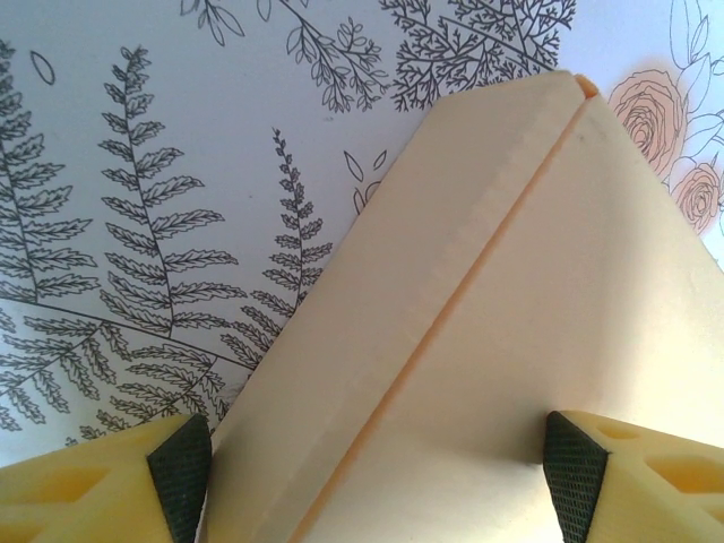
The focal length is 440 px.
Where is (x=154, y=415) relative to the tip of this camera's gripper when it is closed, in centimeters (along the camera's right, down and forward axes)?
(-4.9, -0.2, 0.5)

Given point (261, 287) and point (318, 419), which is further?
point (261, 287)

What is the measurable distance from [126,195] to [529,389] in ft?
0.284

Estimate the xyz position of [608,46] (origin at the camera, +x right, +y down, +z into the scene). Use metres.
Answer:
(0.067, -0.063, 0.121)

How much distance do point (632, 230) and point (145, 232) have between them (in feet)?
0.319

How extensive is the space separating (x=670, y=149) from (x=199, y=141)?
14.5 cm

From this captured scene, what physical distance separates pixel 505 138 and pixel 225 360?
0.076m

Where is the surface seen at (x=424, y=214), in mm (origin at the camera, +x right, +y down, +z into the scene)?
(11, -11, 83)

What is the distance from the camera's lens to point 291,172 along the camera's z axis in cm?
9.6

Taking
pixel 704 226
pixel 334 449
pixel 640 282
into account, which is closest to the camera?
pixel 334 449

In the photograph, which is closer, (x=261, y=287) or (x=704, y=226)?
(x=261, y=287)

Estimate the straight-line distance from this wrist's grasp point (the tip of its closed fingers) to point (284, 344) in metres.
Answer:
0.028

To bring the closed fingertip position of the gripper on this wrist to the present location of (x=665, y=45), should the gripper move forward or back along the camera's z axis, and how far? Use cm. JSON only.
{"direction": "forward", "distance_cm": 3.6}

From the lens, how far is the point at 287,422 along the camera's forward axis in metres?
0.079

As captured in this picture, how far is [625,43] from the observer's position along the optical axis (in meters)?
0.123

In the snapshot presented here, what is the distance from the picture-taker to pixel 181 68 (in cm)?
8.2

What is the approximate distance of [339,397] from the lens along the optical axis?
0.071 metres

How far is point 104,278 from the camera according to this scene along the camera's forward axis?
8.7 cm

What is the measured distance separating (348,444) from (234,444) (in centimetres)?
3.1

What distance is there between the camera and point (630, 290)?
90 millimetres

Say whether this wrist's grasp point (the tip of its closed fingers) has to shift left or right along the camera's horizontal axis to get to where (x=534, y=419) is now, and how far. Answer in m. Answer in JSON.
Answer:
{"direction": "right", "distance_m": 0.032}

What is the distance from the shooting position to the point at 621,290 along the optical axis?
0.293 ft

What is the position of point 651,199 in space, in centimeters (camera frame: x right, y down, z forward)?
(5.7, -1.5, 8.8)

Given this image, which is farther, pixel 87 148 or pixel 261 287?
pixel 261 287

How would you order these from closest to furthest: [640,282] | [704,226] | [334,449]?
[334,449]
[640,282]
[704,226]

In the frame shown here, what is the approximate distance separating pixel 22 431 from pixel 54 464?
2.7 centimetres

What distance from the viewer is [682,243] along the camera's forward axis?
3.72 inches
